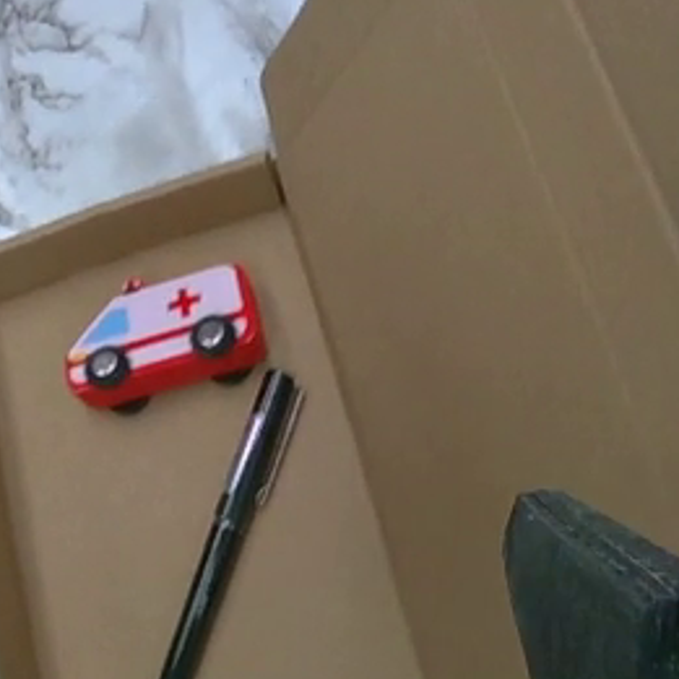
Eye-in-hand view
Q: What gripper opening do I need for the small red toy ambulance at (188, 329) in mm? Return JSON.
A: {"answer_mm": 38}
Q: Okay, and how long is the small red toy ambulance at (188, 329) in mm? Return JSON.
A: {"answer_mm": 70}
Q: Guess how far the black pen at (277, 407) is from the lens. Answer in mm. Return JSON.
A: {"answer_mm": 351}
